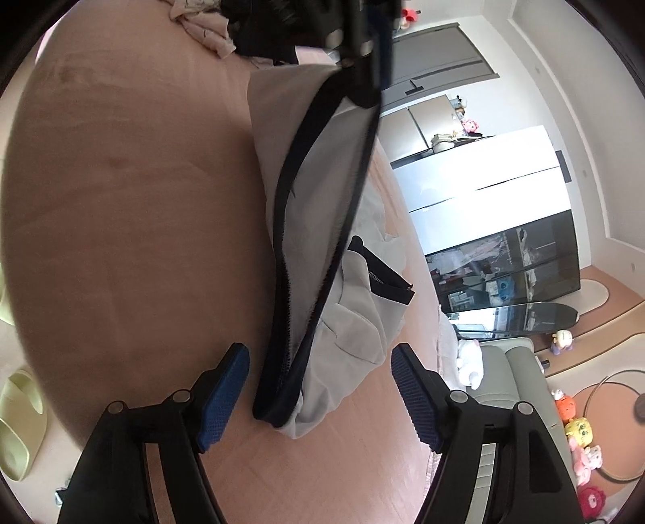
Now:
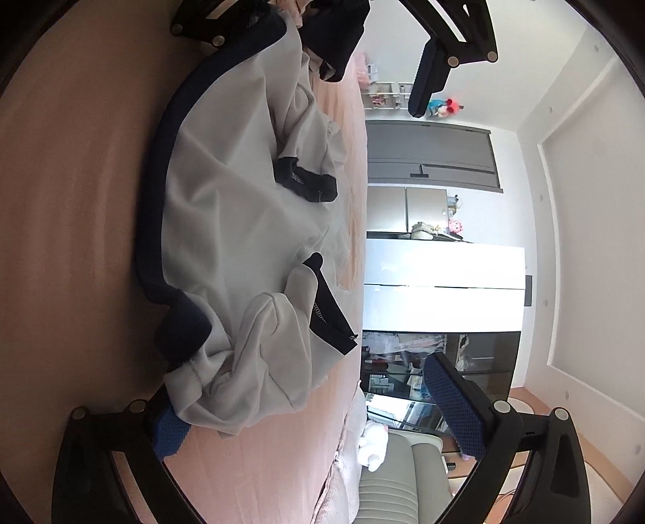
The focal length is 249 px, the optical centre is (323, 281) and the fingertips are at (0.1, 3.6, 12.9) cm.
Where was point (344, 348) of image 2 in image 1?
[405, 299]
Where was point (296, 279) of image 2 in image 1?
[348, 264]
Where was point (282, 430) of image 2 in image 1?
[383, 380]
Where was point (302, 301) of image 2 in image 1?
[359, 278]
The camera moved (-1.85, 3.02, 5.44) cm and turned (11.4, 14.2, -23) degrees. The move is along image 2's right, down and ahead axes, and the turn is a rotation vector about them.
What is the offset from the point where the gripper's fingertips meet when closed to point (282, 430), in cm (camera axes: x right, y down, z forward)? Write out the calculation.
In image 1: (383, 380)
Lens distortion: too large to triangulate
Depth by eye ≈ 20.2 cm
Right of the camera ≈ -3.8 cm
Down from the camera ≈ 14.1 cm
Offset = (right, down, depth) - fingertips = (-3.8, 14.1, 20.2) - (0.1, 3.6, 12.9) = (-3.9, 10.5, 7.3) cm
Is that point where the fingertips would close? no
